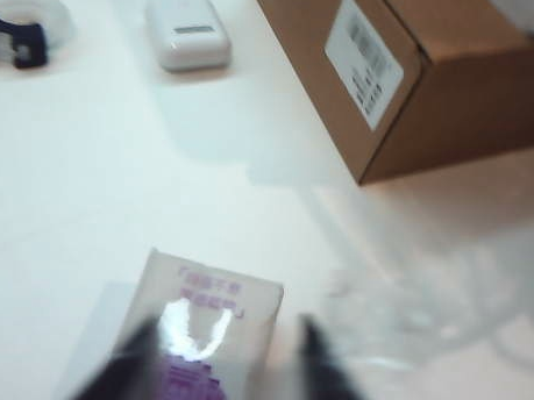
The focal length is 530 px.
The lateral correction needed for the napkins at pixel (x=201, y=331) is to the left.
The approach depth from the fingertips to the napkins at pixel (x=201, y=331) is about 2.1 inches.
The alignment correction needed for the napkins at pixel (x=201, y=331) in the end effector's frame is 0.7 inches to the left and 2.6 inches down.
